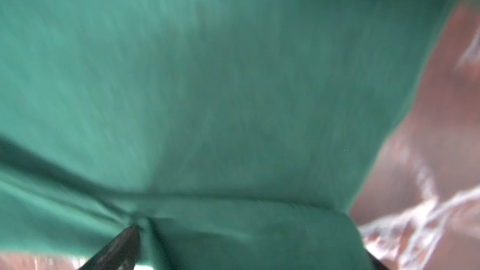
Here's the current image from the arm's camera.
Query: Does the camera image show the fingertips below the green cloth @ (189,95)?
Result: Yes.
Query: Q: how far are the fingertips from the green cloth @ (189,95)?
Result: 6.6 cm.
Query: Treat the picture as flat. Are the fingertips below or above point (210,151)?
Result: Below.
